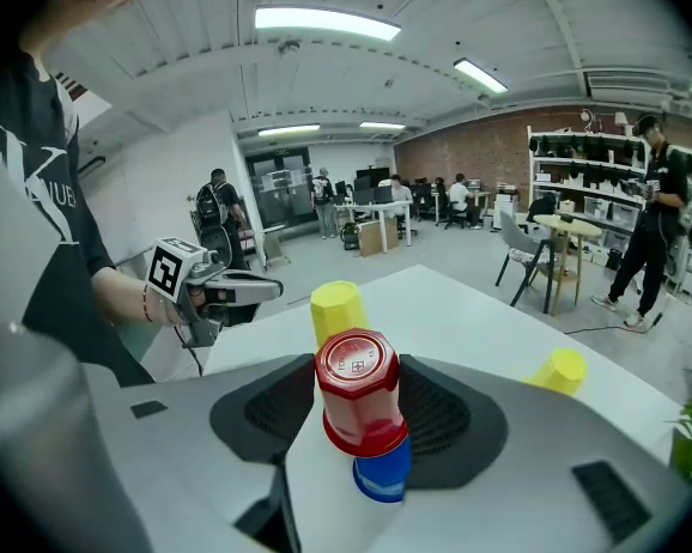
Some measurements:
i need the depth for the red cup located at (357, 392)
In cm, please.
7.4 cm

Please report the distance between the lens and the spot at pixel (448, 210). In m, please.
3.509 m

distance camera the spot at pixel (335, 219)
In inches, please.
179.2 in

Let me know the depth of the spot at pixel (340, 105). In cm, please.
285.6 cm

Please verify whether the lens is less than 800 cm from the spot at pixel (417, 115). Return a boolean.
true

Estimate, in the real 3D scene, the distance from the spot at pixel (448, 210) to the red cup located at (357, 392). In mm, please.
4378 mm

